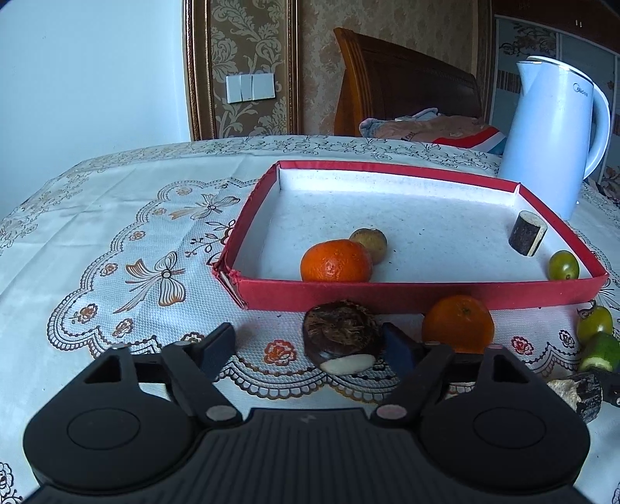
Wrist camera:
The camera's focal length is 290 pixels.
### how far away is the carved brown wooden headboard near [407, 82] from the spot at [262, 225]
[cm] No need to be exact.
140 cm

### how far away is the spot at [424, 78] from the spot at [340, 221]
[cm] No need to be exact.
155 cm

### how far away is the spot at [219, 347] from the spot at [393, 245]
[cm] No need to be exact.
17 cm

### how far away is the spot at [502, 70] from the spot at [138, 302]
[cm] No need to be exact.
392 cm

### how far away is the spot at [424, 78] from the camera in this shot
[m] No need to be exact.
1.31 m

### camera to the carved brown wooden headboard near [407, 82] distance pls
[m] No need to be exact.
1.21 m

